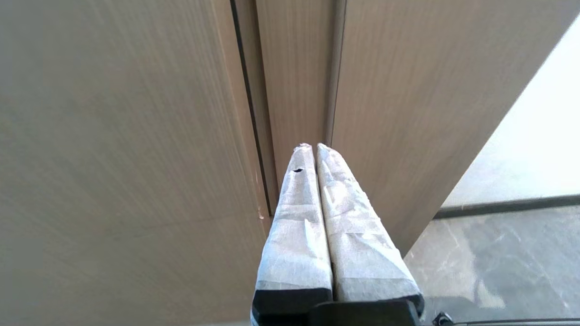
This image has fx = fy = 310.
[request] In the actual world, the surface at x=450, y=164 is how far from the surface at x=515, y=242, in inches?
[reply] Approximately 23.1 in.
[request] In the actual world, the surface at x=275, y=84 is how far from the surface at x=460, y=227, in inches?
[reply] Approximately 29.6 in.
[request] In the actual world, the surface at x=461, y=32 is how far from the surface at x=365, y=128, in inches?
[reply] Approximately 4.4 in.
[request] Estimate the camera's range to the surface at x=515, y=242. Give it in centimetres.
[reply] Approximately 77.7 cm.
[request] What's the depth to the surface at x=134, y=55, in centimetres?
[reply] Approximately 18.6 cm.
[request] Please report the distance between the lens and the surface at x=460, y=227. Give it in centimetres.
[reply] Approximately 81.1 cm.
